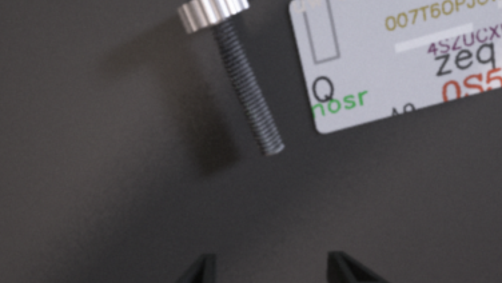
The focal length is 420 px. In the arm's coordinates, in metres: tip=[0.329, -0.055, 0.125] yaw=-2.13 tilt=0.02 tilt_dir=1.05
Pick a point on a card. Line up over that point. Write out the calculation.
Card: pixel (415, 35)
Spot straight below the gripper: (258, 167)
Gap right in the picture ≈ 0.060 m
Gap up in the picture ≈ 0.053 m
Picture right, in the arm's axes = (cos(yaw), sin(yaw)) = (cos(-2.13), sin(-2.13)) = (-0.531, -0.848)
Picture up, in the arm's axes = (-sin(yaw), cos(yaw)) = (0.848, -0.531)
Move = gap right * picture right + gap up * picture up = 0.060 * (-0.531, -0.848) + 0.053 * (0.848, -0.531) = (0.013, -0.079) m
New position = tip + move = (0.329, -0.055) + (0.013, -0.079) = (0.342, -0.134) m
Distance to move = sqrt(0.013^2 + (-0.079)^2) = 0.080 m
Lined up before moving (within 0.02 m)? 0.080 >= 0.02, so no
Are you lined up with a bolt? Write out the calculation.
Bolt: pixel (234, 58)
Spot straight below the gripper: (258, 167)
Gap right in the picture ≈ -0.009 m
Gap up in the picture ≈ 0.047 m
Picture right, in the arm's axes = (cos(yaw), sin(yaw)) = (cos(-2.13), sin(-2.13)) = (-0.531, -0.848)
Picture up, in the arm's axes = (-sin(yaw), cos(yaw)) = (0.848, -0.531)
Move = gap right * picture right + gap up * picture up = -0.009 * (-0.531, -0.848) + 0.047 * (0.848, -0.531) = (0.045, -0.017) m
New position = tip + move = (0.329, -0.055) + (0.045, -0.017) = (0.374, -0.072) m
Distance to move = sqrt(0.045^2 + (-0.017)^2) = 0.048 m
Lined up (within 0.02 m)? 0.048 >= 0.02, so no
